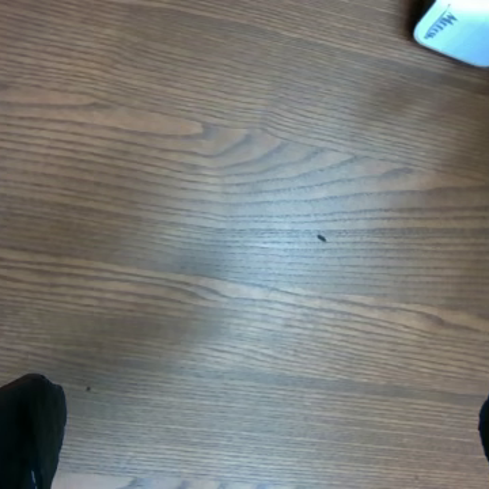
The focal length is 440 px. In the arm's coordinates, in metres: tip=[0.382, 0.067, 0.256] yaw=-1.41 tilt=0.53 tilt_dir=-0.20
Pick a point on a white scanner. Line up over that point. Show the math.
White scanner: pixel (477, 31)
Going straight down, the gripper lands at: (201, 299)
Error right in the picture ~ 0.217 m
Error up in the picture ~ 0.220 m
Picture right, in the arm's axes = (cos(yaw), sin(yaw)) = (cos(-1.41), sin(-1.41)) = (0.160, -0.987)
Picture up, in the arm's axes = (-sin(yaw), cos(yaw)) = (0.987, 0.160)
Move = error right * picture right + error up * picture up = 0.217 * (0.160, -0.987) + 0.220 * (0.987, 0.160) = (0.252, -0.179) m
Target = tip + move = (0.382, 0.067) + (0.252, -0.179) = (0.634, -0.112) m
Length of the move = sqrt(0.252**2 + (-0.179)**2) = 0.309 m
Lined up to begin with (within 0.02 m)? 0.309 >= 0.02, so no
